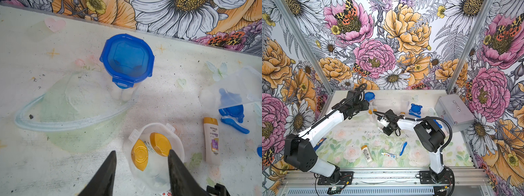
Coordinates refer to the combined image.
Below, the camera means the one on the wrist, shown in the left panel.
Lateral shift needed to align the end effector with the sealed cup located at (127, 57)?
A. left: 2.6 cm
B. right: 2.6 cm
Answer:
A. left: 2.6 cm
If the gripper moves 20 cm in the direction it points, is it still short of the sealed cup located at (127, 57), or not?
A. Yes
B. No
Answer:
B. No
